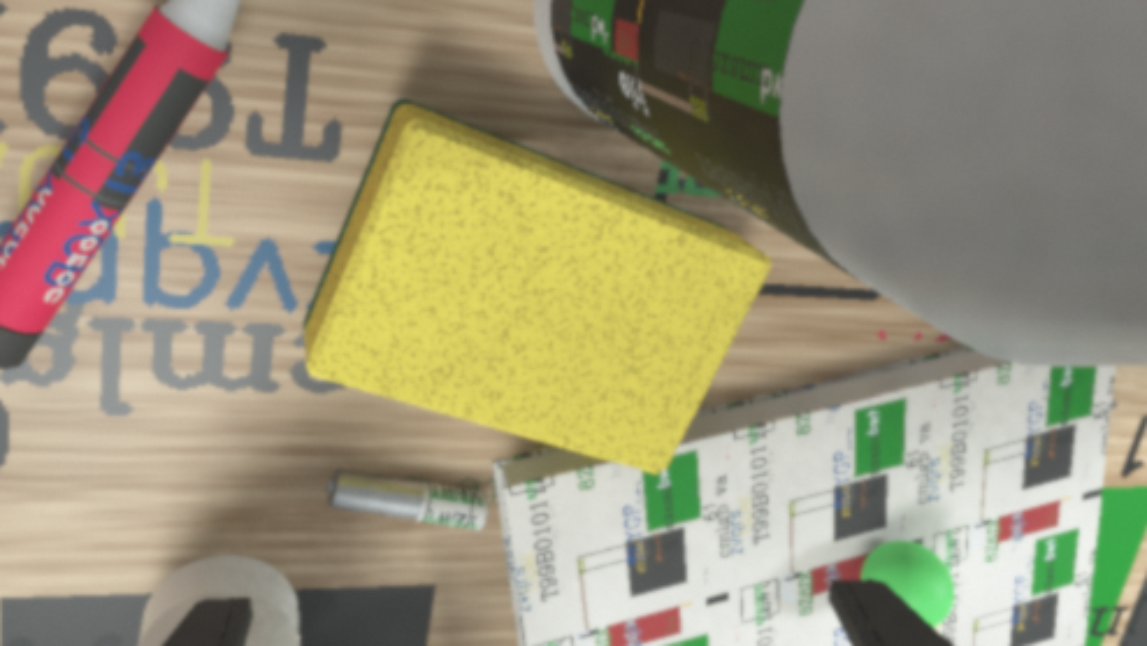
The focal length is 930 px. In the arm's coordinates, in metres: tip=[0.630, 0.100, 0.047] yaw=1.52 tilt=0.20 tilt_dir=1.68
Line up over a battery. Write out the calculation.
Battery: pixel (407, 498)
Going straight down, the gripper lands at: (442, 350)
Gap right in the image ≈ -0.008 m
Gap up in the image ≈ -0.051 m
Image right, in the arm's axes = (cos(yaw), sin(yaw)) = (cos(1.52), sin(1.52)) = (0.051, 0.999)
Image up, in the arm's axes = (-sin(yaw), cos(yaw)) = (-0.999, 0.051)
Move = gap right × image right + gap up × image up = -0.008 × (0.051, 0.999) + (-0.051) × (-0.999, 0.051) = (0.051, -0.011) m
New position = tip + move = (0.630, 0.100) + (0.051, -0.011) = (0.681, 0.089) m
Distance to move = √(0.051² + (-0.011)²) = 0.052 m
Lined up already (within 0.02 m)? 0.052 ≥ 0.02, so no
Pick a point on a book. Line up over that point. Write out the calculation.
Book: pixel (753, 540)
Going straight down, the gripper lands at: (442, 350)
Gap right in the image ≈ 0.095 m
Gap up in the image ≈ -0.081 m
Image right, in the arm's axes = (cos(yaw), sin(yaw)) = (cos(1.52), sin(1.52)) = (0.051, 0.999)
Image up, in the arm's axes = (-sin(yaw), cos(yaw)) = (-0.999, 0.051)
Move = gap right × image right + gap up × image up = 0.095 × (0.051, 0.999) + (-0.081) × (-0.999, 0.051) = (0.086, 0.091) m
New position = tip + move = (0.630, 0.100) + (0.086, 0.091) = (0.716, 0.191) m
Distance to move = √(0.086² + 0.091²) = 0.125 m
Lined up already (within 0.02 m)? 0.125 ≥ 0.02, so no
